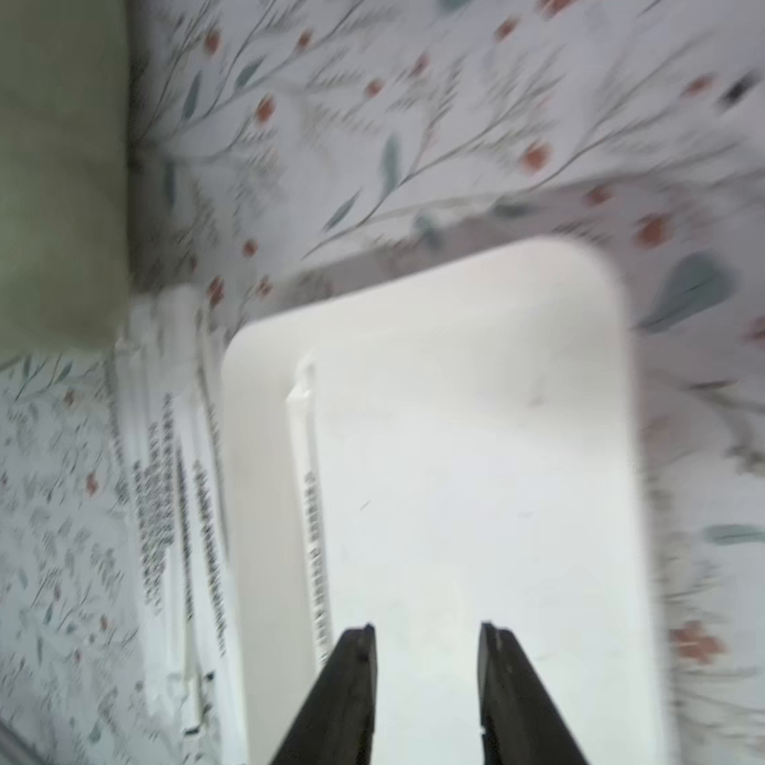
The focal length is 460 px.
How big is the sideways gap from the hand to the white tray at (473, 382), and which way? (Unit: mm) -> Right: 20 millimetres
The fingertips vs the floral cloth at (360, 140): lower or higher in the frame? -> Lower
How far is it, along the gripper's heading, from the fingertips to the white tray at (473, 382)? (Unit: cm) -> 12.0 centimetres
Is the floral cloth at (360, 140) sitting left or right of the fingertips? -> Left
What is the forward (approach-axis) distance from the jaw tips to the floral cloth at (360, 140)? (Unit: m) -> 0.203 metres
